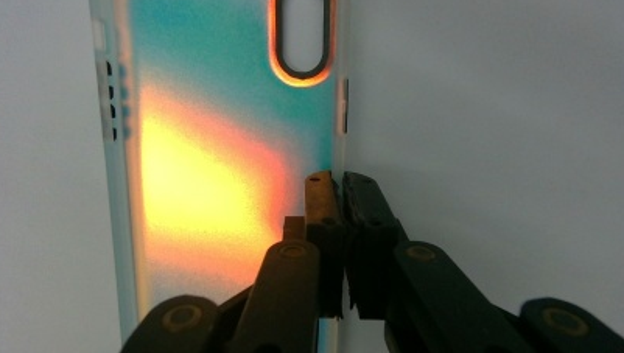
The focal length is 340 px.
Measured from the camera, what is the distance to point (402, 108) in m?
0.103

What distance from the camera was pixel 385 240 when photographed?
70mm

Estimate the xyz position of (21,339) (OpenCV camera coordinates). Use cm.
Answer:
(-11.0, 6.2, 12.6)

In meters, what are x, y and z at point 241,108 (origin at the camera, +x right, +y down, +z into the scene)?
(-0.022, -0.021, 0.106)

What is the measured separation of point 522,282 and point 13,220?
0.176 meters

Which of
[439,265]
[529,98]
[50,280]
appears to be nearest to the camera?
[439,265]

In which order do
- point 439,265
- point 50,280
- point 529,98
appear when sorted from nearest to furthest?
point 439,265, point 529,98, point 50,280

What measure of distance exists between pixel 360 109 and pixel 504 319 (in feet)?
0.227

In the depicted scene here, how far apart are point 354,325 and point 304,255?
0.054 metres

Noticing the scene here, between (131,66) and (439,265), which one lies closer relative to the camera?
(439,265)

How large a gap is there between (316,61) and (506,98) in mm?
58

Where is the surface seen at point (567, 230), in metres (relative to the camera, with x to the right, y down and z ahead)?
(0.081, 0.017, 0.107)

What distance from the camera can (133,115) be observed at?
10.8 centimetres

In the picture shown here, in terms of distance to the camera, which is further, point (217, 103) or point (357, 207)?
point (217, 103)

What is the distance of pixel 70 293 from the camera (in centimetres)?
12.1

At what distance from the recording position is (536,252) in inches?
4.29

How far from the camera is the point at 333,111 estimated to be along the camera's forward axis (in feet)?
0.342

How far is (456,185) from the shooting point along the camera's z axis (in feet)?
0.349

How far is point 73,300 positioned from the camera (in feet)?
0.400

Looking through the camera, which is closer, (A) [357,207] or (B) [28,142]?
(A) [357,207]

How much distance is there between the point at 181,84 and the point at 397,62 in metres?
0.067

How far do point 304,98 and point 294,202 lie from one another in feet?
0.109

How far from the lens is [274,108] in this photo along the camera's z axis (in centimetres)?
10.5
